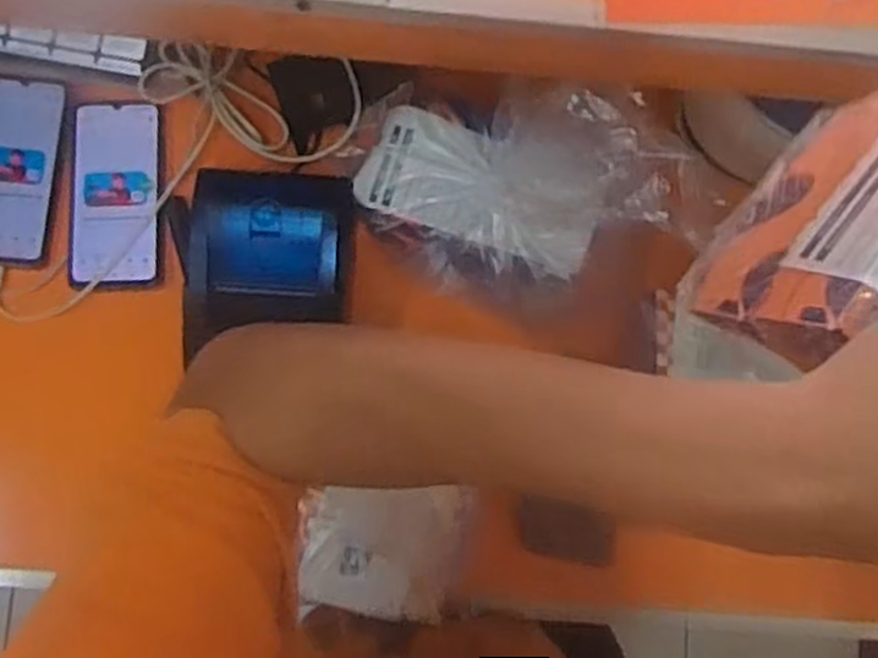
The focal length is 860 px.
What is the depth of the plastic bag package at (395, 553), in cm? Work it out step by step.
Opposite edges: (301, 552), (463, 551)
Actual size across the line of sight ≈ 11.7 cm
Apparent size = √((463 − 301)² + (552 − 551)²) = 162 px
Depth = focal length × actual size / apparent size = 860 × 11.7 / 162 = 62.1 cm
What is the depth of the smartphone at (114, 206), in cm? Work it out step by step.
Opposite edges: (117, 103), (112, 286)
Actual size across the line of sight ≈ 15.9 cm
Apparent size = √((117 − 112)² + (286 − 103)²) = 183 px
Depth = focal length × actual size / apparent size = 860 × 15.9 / 183 = 74.7 cm
